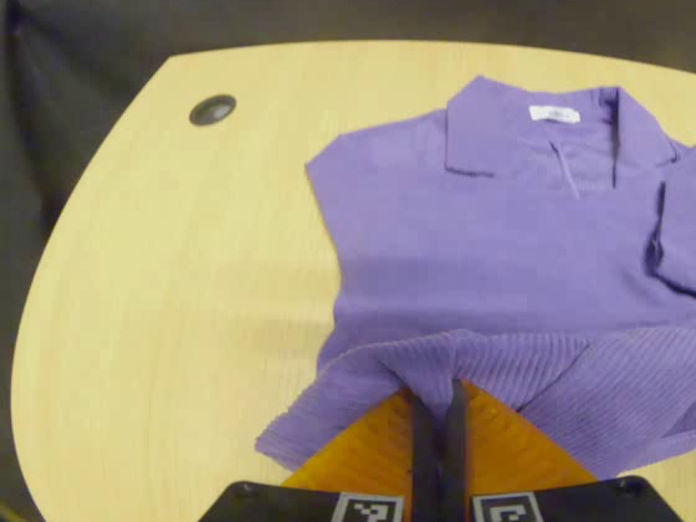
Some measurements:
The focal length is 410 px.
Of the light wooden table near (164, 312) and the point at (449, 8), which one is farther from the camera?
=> The point at (449, 8).
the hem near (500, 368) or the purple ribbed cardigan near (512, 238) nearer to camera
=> The hem.
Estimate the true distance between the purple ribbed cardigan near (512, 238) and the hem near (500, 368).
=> About 16.0 cm.
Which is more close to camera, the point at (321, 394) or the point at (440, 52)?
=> The point at (321, 394).
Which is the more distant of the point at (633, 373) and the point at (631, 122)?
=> The point at (631, 122).
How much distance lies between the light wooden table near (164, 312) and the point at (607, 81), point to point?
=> About 58.5 cm.
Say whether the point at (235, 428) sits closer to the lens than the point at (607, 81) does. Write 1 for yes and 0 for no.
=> 1
